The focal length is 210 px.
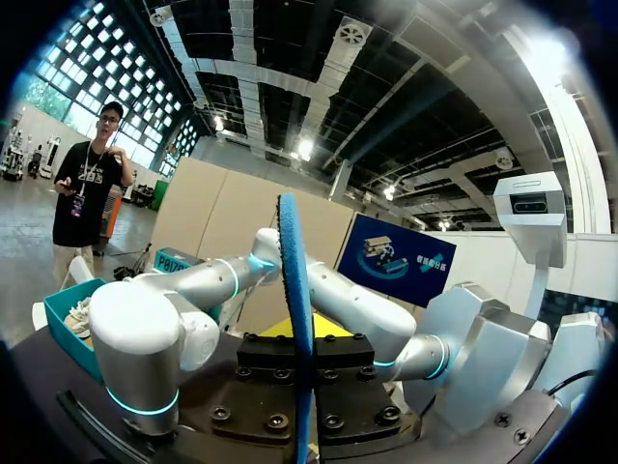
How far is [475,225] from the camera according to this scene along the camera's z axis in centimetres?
687.7

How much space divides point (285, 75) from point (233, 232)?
443.7 centimetres

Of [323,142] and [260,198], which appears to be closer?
[260,198]

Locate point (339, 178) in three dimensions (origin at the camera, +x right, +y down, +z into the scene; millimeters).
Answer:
(1285, -2332, 7851)

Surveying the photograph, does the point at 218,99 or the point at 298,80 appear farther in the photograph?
the point at 218,99

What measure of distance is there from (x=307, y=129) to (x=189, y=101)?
6021mm

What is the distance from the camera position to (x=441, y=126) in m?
4.243

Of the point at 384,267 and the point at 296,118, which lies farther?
the point at 296,118

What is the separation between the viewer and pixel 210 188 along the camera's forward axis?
87.04 inches

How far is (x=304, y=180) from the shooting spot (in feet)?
28.655

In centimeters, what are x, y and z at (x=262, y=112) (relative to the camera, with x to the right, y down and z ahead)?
(-165.0, -455.2, 636.7)

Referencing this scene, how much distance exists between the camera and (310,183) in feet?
28.709

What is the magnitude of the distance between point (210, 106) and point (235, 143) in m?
2.195

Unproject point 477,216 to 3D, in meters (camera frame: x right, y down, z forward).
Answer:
(7.541, -0.922, 6.677)

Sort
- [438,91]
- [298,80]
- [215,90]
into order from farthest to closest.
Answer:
[215,90] → [298,80] → [438,91]

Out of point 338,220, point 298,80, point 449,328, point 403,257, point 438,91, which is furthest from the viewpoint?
point 298,80

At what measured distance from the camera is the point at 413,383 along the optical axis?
1.372 ft

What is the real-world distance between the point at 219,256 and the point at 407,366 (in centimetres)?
221.7

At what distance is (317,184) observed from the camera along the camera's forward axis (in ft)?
28.800

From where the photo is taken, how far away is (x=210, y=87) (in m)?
5.668

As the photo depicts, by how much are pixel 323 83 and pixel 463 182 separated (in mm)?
5624

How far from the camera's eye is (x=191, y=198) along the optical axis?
2184 millimetres

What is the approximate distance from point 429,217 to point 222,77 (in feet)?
34.557
